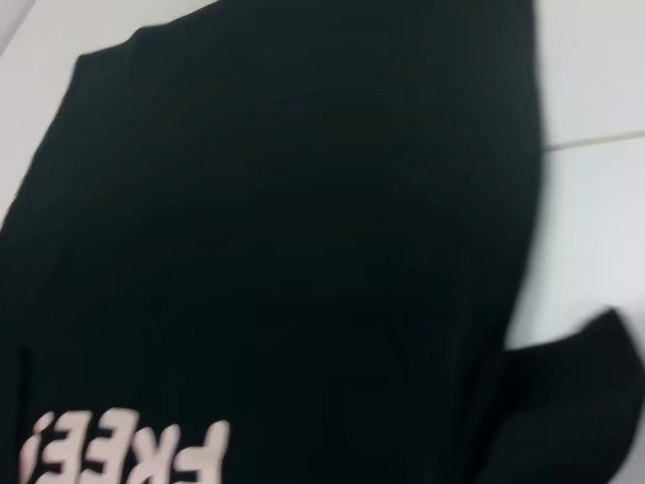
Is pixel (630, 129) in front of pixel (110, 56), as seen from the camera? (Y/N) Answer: Y
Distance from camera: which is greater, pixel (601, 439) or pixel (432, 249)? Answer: pixel (432, 249)
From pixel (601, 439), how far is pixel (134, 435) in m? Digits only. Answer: 0.267
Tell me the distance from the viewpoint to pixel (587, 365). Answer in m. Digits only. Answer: 0.268
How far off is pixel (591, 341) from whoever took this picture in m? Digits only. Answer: 0.273
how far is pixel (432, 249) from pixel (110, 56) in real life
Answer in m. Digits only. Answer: 0.532
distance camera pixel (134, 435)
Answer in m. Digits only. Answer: 0.379
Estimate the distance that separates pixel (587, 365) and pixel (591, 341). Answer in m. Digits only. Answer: 0.012
